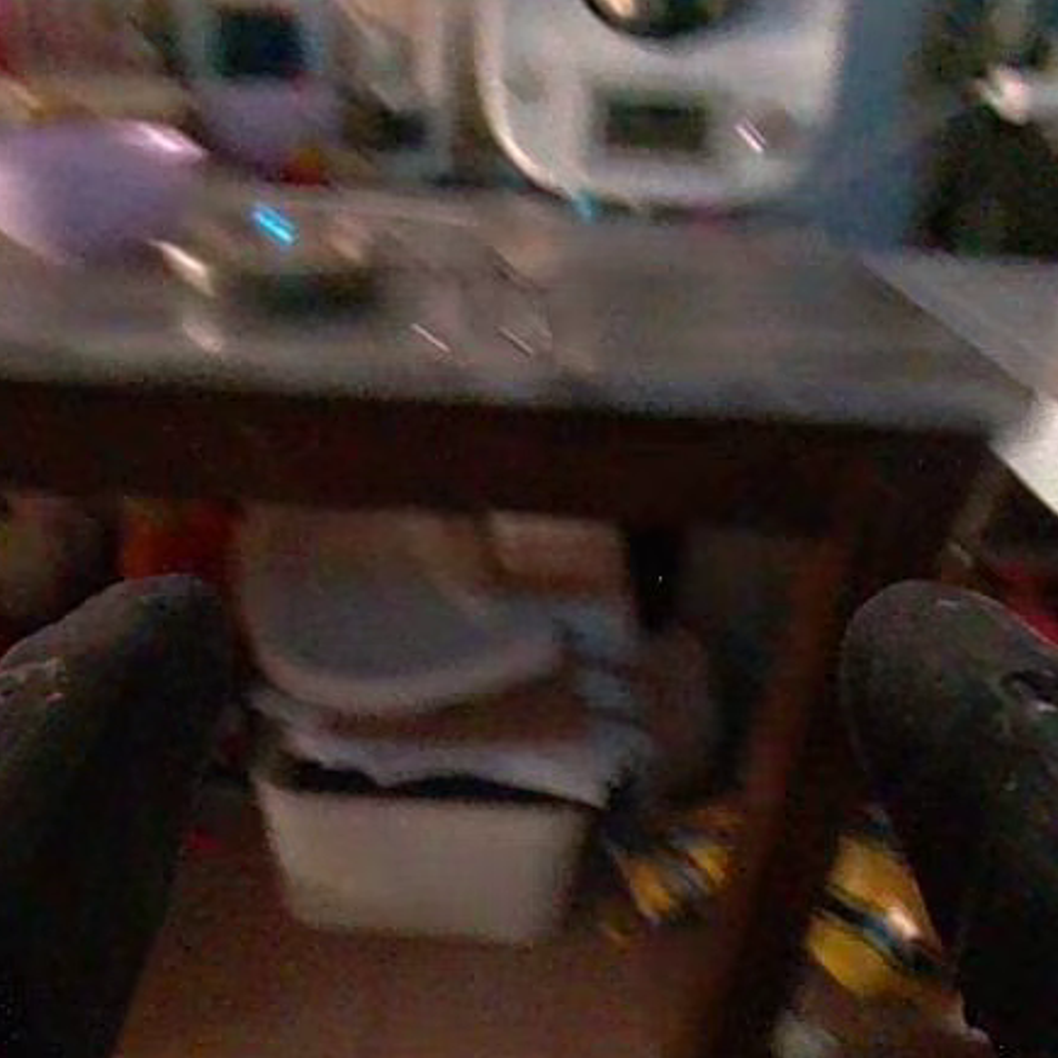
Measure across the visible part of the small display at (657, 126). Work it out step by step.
Actual size: about 8.9 cm
Opposite edges: (600, 123), (710, 129)
Size in pixels = sqrt((710 - 600)^2 + (129 - 123)^2) = 110 px
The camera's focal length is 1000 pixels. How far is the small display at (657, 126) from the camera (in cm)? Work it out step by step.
Depth = focal length * actual size / size in pixels = 1000 * 8.9 / 110 = 80.9 cm
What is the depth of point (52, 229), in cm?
58.0
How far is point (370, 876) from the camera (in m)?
1.001
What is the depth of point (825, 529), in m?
0.547
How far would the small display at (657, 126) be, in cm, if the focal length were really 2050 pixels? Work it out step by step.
Depth = focal length * actual size / size in pixels = 2050 * 8.9 / 110 = 165.9 cm
